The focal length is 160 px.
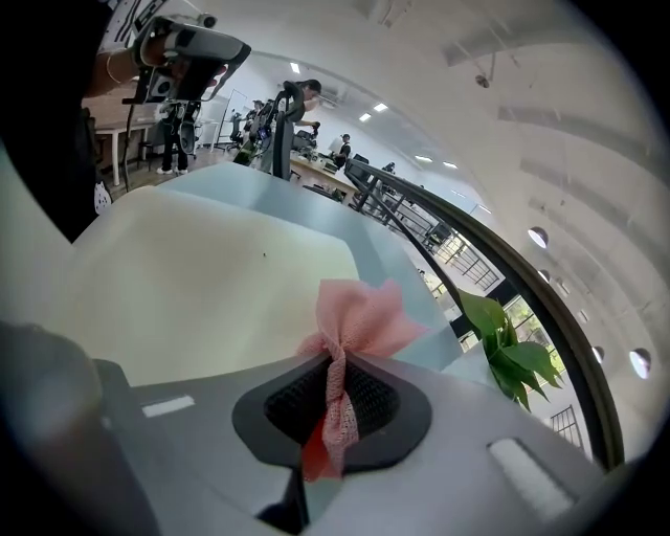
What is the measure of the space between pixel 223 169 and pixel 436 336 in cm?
82.0

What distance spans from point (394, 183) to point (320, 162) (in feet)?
3.026

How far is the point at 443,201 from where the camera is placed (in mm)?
593

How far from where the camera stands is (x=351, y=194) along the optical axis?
140.6 cm

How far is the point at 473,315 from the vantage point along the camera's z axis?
179 millimetres

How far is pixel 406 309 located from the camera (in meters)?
0.334

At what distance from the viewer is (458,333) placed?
0.439 m

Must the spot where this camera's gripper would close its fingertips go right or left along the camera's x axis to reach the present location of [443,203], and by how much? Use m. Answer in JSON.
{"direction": "right", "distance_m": 0.489}

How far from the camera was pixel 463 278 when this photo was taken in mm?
5288

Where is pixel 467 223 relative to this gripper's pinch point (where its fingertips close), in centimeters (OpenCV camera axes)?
(49.9, -23.3, 36.4)

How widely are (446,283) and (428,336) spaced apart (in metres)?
0.346

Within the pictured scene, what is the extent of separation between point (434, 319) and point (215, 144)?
5834 mm

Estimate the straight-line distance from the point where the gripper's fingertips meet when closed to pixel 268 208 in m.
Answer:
0.376

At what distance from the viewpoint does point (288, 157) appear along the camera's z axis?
68.4 cm

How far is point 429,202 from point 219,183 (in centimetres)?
85.1

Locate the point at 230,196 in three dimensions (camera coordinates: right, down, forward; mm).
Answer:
(-261, -191, 335)

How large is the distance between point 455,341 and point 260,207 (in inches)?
23.71

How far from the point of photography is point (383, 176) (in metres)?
1.214

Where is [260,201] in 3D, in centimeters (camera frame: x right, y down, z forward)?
(-19.8, -18.8, 37.9)

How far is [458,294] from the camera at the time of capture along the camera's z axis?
47.9 cm

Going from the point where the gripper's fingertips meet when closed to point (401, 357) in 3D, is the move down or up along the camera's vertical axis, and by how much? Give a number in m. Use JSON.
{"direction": "down", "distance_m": 0.085}

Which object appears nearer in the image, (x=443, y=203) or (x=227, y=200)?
(x=227, y=200)

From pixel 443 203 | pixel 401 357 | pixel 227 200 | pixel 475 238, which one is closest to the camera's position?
pixel 401 357

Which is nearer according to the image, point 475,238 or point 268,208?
point 268,208

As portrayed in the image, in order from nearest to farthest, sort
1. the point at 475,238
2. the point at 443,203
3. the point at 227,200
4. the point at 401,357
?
1. the point at 401,357
2. the point at 227,200
3. the point at 475,238
4. the point at 443,203

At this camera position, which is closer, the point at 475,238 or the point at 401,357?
the point at 401,357

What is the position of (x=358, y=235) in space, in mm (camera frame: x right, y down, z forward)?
(81, -125, 520)
